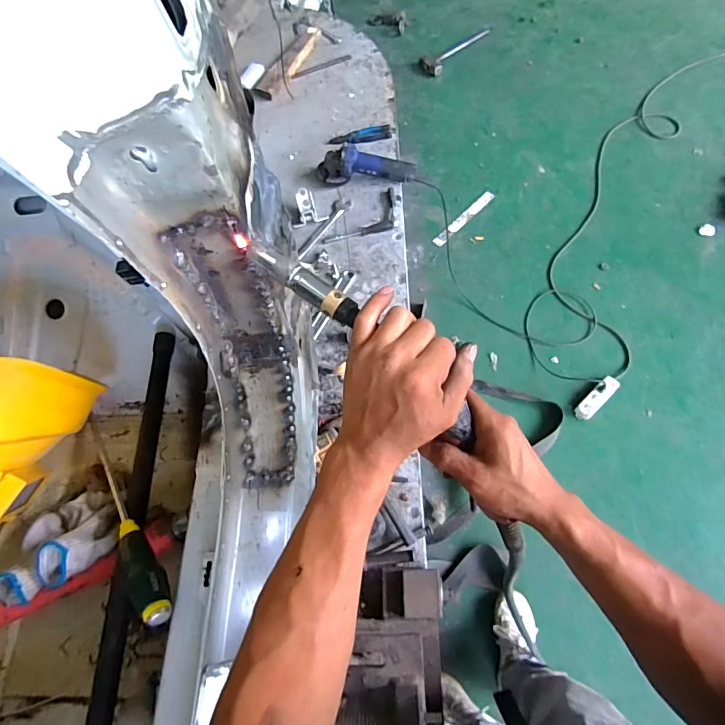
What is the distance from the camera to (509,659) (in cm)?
112.6

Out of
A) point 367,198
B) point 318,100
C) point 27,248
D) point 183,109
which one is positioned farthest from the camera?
point 318,100

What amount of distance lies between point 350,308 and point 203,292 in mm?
166

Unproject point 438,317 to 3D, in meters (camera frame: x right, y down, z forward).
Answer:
(0.303, -0.177, 1.710)

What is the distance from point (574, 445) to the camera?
1.421 m

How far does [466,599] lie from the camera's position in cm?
127.9

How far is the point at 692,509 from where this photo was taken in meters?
1.277

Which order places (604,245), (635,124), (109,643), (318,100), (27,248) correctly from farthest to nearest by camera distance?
(635,124), (604,245), (318,100), (27,248), (109,643)

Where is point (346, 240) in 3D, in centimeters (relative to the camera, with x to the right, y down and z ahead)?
(-4.5, -35.1, 124.4)

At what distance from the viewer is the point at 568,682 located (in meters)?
0.680

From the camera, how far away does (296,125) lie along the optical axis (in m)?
1.509

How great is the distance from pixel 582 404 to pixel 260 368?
4.260ft

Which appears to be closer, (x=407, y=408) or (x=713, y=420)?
(x=407, y=408)

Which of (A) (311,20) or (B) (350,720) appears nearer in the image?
(B) (350,720)

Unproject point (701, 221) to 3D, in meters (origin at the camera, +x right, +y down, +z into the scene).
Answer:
(1.395, -0.577, 1.761)

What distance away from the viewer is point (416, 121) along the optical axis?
225.1 cm

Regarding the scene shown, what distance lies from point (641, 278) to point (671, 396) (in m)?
0.512

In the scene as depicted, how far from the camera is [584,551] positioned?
1.124 ft

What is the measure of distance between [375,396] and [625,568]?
243mm

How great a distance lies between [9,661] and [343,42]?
79.09 inches

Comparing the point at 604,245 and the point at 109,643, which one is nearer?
the point at 109,643

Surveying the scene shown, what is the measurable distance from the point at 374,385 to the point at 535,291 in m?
1.563

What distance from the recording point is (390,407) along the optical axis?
319 mm
